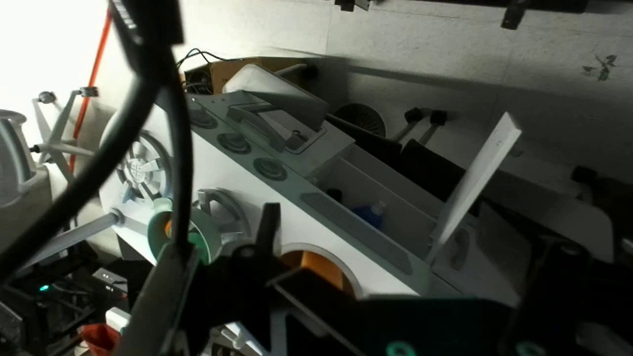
### The spot at (30, 286) is how far from the camera?
Somewhere near 219 centimetres.

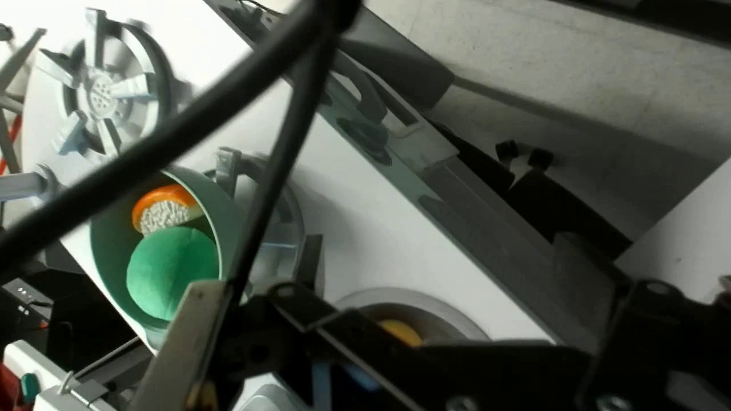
### The spot at (325, 136) is how far from the camera?
Somewhere near 31 centimetres.

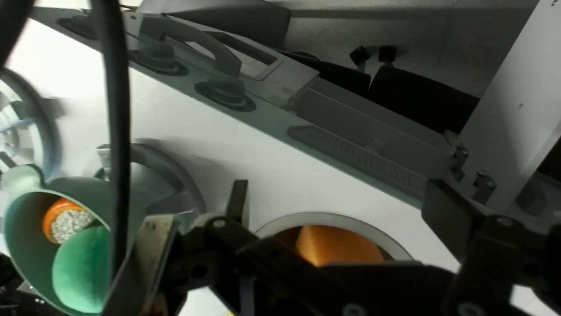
### The spot at (163, 295) is how far from the camera?
Somewhere near 9 centimetres.

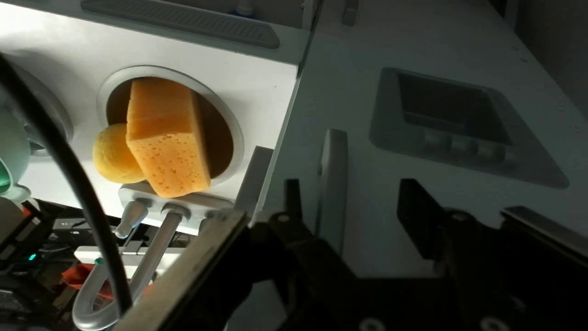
### The spot at (123, 72) is how far from the camera?
Somewhere near 32 centimetres.

